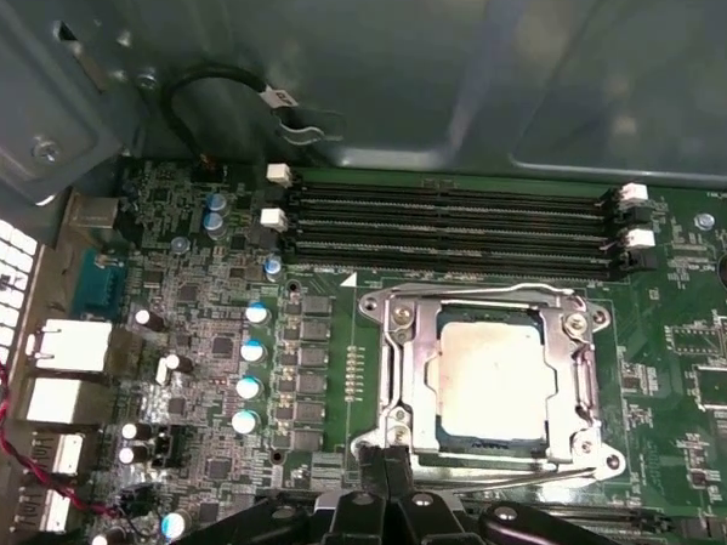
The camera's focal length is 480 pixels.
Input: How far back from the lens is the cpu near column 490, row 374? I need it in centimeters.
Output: I'd estimate 18.5 centimeters.
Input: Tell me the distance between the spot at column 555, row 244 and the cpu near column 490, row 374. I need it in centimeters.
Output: My estimate is 6.5 centimeters.
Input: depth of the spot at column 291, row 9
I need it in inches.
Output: Approximately 5.7 inches.
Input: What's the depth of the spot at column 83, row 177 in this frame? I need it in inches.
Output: 7.3 inches from the camera.
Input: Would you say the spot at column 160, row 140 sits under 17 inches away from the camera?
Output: yes
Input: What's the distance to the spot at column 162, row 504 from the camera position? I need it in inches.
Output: About 6.9 inches from the camera.
